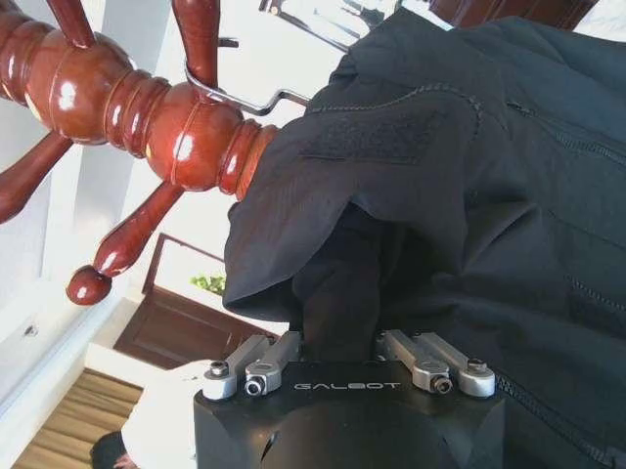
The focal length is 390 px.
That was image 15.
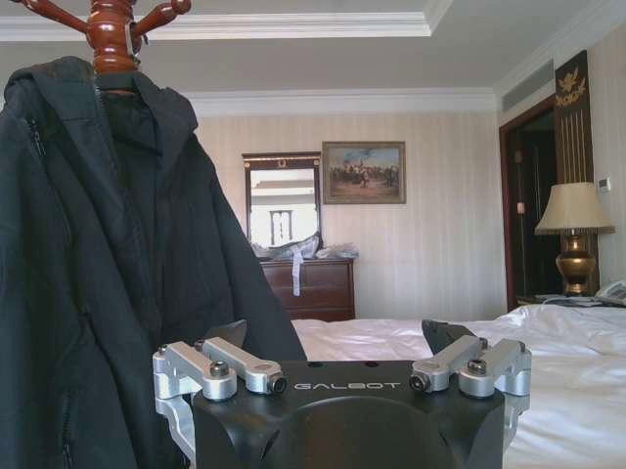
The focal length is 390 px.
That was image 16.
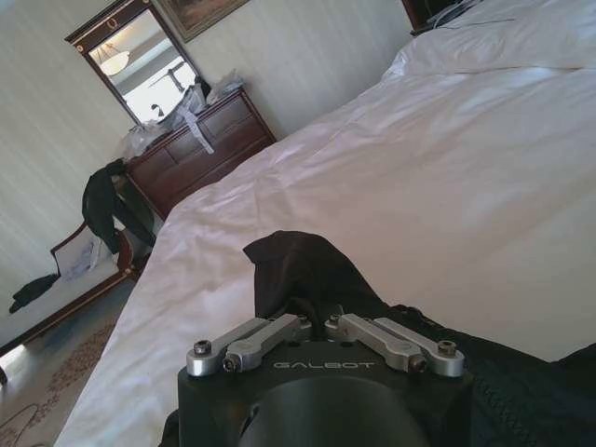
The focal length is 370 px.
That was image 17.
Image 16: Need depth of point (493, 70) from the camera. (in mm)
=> Approximately 3458 mm
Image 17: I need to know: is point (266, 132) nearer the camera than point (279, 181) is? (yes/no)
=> No
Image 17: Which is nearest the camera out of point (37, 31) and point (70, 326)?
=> Point (37, 31)
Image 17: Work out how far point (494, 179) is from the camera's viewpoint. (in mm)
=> Approximately 479 mm
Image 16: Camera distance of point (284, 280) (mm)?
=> Approximately 3215 mm
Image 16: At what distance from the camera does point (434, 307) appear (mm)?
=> Approximately 3733 mm
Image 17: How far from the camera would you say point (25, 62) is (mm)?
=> Approximately 2913 mm
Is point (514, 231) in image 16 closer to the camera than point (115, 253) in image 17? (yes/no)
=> No
